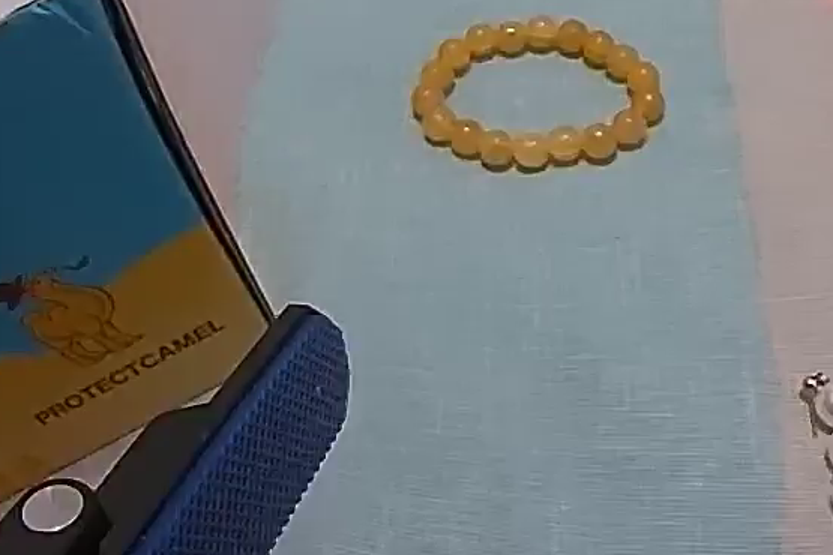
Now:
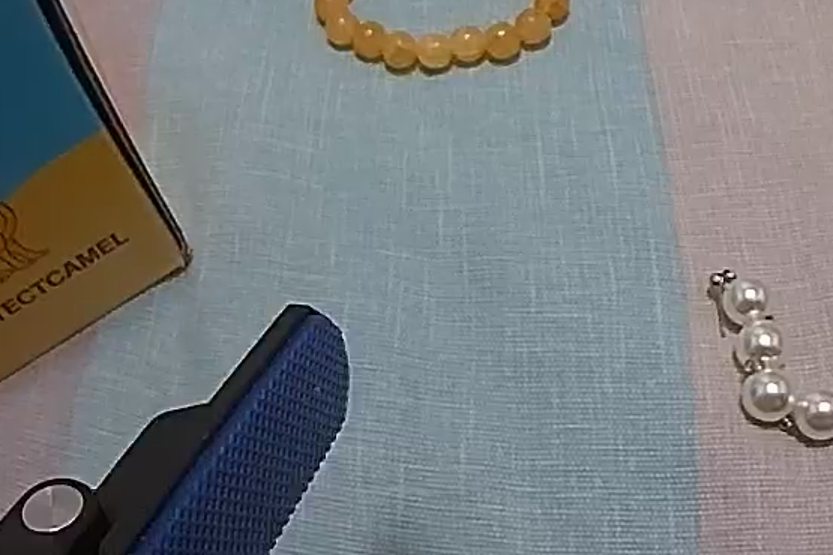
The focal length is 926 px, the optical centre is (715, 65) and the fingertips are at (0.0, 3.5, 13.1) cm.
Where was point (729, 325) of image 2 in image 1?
[821, 427]
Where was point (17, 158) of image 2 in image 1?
[117, 247]
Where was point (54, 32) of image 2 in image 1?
[158, 128]
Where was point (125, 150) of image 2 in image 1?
[225, 243]
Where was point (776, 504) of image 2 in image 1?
out of view
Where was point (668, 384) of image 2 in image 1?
[759, 483]
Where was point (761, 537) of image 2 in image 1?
out of view
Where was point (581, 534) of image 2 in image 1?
out of view
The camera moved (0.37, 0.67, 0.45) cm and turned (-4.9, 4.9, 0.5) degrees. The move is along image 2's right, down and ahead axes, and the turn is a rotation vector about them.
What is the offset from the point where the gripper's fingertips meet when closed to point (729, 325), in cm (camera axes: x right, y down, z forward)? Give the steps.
Same point in image 1: (821, 427)
Lens distortion: too large to triangulate
Depth by eye ~ 20.3 cm
Right of the camera ~ 0.3 cm
Down from the camera ~ 5.9 cm
From the fingertips = (right, down, depth) - fingertips = (0.3, 5.9, 20.3) - (0.0, 3.5, 13.1) = (0.3, 2.4, 7.2) cm
Between the fingers? no
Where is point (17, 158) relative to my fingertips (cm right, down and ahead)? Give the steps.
Same point in image 1: (117, 247)
Lens distortion: too large to triangulate
Depth by eye ~ 14.1 cm
Right of the camera ~ -13.5 cm
Down from the camera ~ 1.8 cm
From the fingertips = (right, down, depth) - fingertips = (-13.5, 1.8, 14.1) - (0.0, 3.5, 13.1) = (-13.5, -1.7, 1.0) cm
Between the fingers? no
